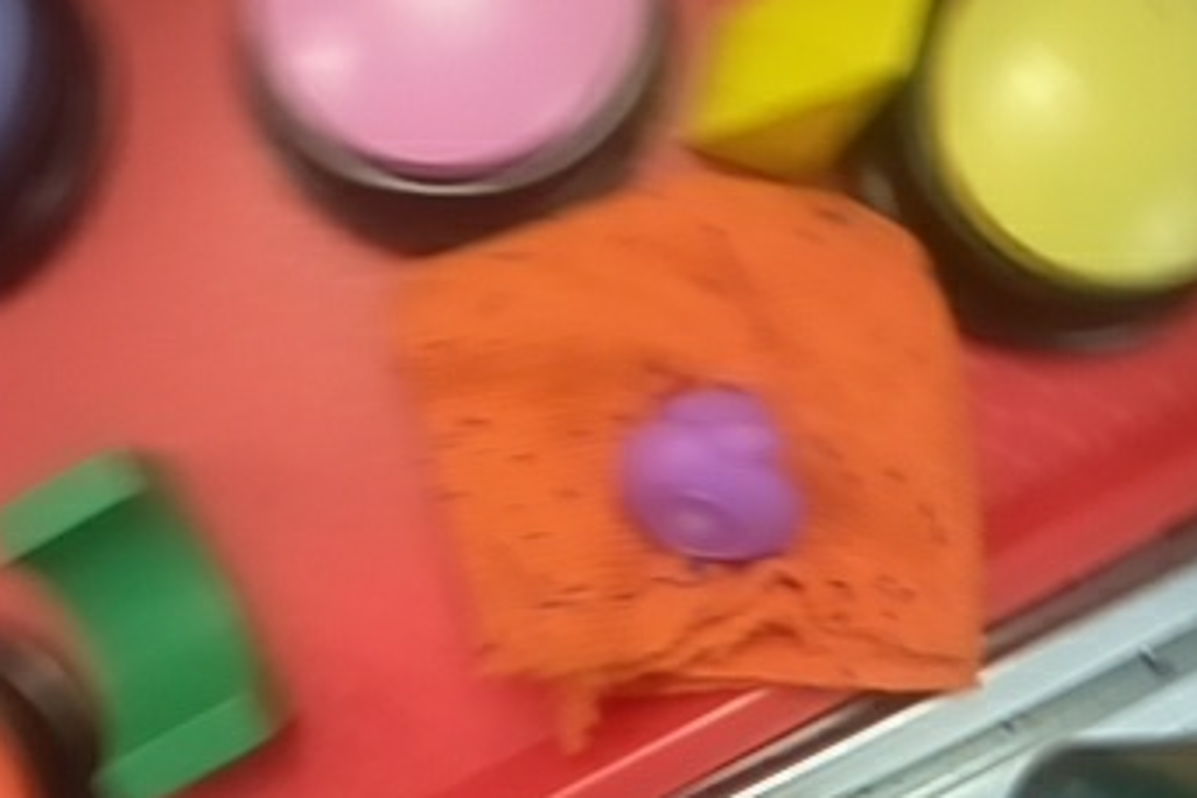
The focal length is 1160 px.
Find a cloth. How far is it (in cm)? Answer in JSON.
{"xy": [537, 365], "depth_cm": 21.4}
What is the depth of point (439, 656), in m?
0.232
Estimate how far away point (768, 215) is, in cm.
21.2
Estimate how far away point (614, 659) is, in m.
0.210
